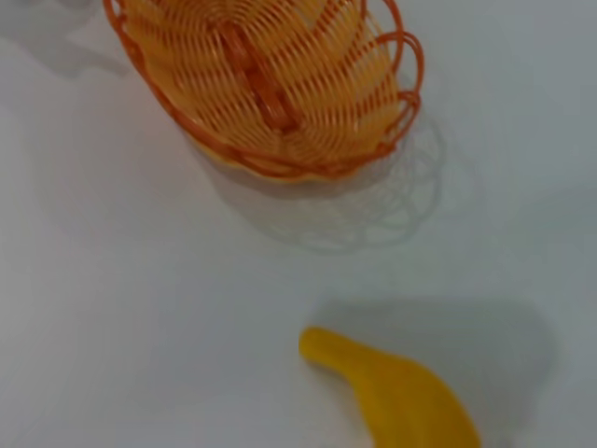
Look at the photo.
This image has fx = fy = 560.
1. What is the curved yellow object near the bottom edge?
It looks like a banana, possibly a toy one.
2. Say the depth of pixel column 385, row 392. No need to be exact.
19 cm
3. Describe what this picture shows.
A woven orange basket sits at the top of a pale surface, with a yellow banana-shaped object partly in view at the bottom.
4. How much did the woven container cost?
The photo can't show what it cost.
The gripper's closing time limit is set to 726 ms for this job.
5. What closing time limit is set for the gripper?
The closing time limit is 726 ms.
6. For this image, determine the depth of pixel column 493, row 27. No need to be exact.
33 cm
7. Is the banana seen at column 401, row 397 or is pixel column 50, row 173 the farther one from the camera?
pixel column 50, row 173
